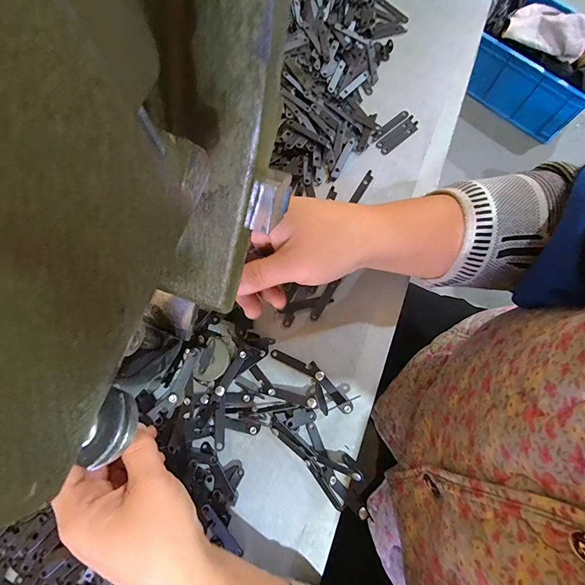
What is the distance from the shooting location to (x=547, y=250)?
0.268 meters

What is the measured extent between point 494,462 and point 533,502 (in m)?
0.030

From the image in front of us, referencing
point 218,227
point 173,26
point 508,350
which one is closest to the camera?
point 173,26

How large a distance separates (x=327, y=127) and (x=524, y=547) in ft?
1.242

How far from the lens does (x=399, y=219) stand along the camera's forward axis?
0.241 metres

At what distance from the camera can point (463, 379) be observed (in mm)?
281

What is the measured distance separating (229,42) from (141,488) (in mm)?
230

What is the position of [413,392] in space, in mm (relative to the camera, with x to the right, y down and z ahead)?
(141, 117, 400)

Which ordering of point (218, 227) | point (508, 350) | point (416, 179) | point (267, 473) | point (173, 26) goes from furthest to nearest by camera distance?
point (416, 179) → point (267, 473) → point (508, 350) → point (218, 227) → point (173, 26)

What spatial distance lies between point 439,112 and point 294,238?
277 mm

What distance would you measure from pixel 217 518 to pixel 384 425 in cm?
22.3

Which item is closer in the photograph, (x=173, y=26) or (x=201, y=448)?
(x=173, y=26)

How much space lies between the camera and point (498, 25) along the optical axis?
4.014ft

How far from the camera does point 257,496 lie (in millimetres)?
286

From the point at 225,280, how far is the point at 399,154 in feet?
0.996

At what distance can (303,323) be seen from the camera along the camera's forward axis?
32.6cm

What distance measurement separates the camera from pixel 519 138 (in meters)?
1.311

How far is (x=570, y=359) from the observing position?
0.618ft

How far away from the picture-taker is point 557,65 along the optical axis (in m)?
1.153

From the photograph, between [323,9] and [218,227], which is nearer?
[218,227]

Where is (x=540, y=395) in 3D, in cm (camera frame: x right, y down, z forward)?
(14.4, 6.0, 20.0)

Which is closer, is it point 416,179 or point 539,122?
point 416,179

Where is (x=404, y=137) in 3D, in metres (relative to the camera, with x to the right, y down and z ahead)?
(0.122, -0.169, 0.382)
